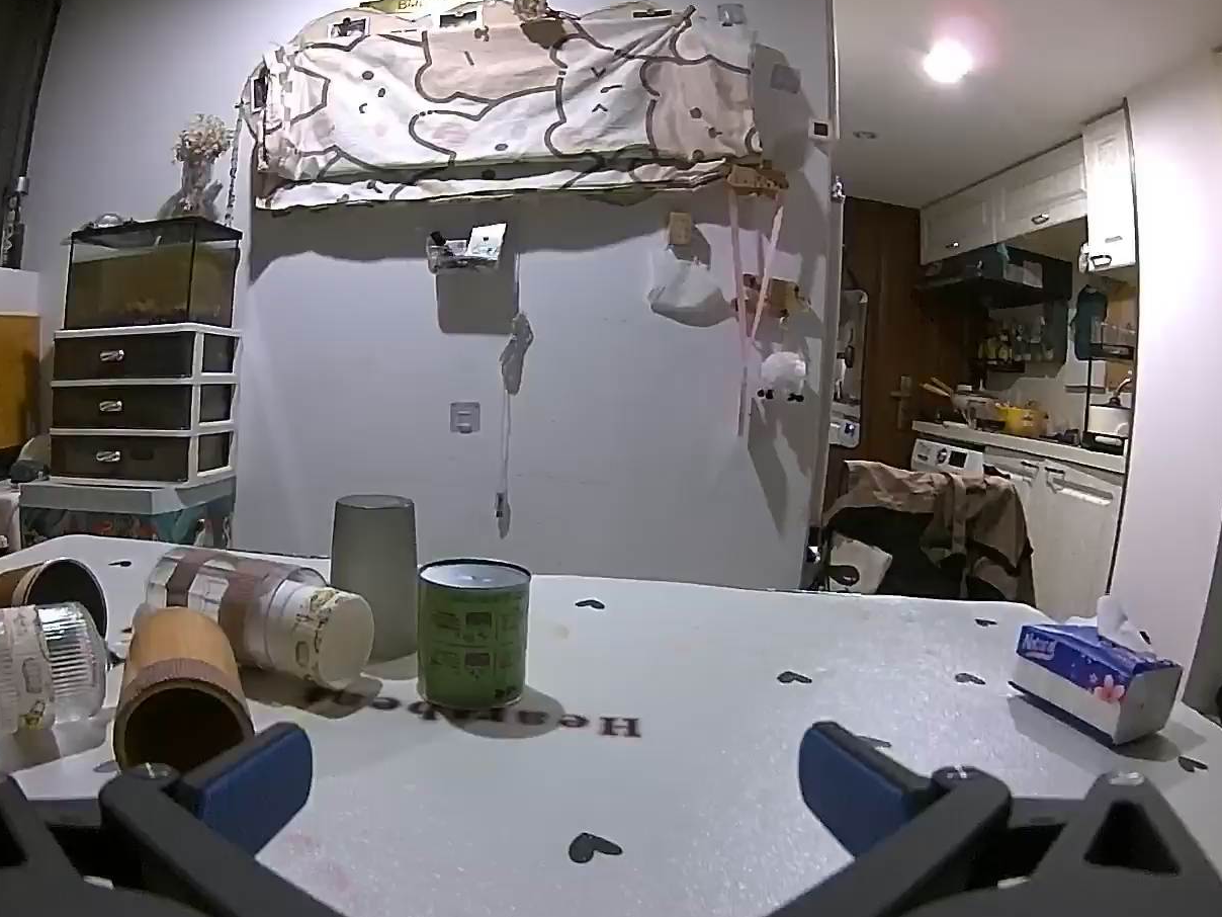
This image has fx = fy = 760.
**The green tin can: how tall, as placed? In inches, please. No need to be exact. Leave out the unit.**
3

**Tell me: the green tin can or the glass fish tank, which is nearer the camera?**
green tin can

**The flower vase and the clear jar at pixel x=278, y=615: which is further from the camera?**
flower vase

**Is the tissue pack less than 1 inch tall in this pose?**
No

